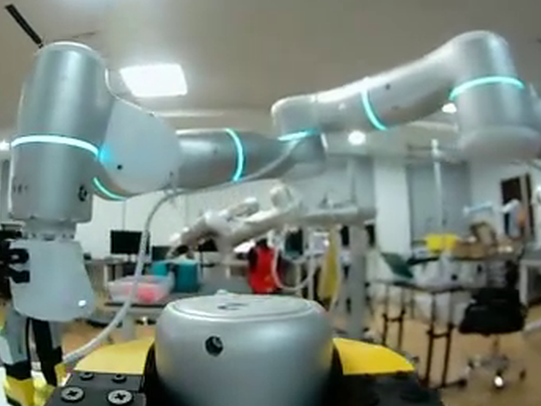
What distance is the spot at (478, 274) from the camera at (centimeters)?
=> Around 383.9 centimeters.
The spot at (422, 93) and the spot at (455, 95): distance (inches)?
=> They're about 2.3 inches apart.
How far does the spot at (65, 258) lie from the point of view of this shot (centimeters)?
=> Somewhere near 27.5 centimeters.
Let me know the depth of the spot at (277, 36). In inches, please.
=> Roughly 99.1 inches.
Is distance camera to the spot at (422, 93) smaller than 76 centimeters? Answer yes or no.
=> Yes
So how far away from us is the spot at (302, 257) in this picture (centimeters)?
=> Depth: 498.7 centimeters.
